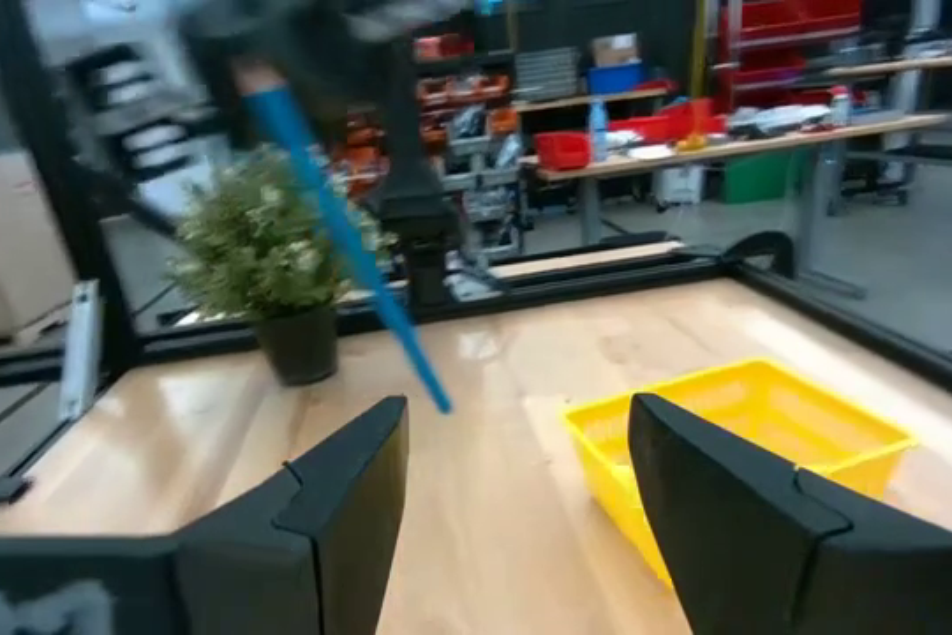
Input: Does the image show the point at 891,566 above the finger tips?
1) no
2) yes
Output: 1) no
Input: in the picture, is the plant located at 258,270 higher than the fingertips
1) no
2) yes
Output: 2) yes
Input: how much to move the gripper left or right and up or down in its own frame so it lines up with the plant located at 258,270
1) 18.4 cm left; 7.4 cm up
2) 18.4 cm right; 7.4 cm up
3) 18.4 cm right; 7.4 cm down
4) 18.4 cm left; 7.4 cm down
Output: 4) 18.4 cm left; 7.4 cm down
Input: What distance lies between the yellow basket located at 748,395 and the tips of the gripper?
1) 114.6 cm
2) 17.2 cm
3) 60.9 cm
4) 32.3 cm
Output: 4) 32.3 cm
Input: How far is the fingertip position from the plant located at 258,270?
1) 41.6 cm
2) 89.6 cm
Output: 1) 41.6 cm
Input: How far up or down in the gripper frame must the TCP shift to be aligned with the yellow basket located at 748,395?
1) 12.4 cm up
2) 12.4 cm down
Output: 2) 12.4 cm down
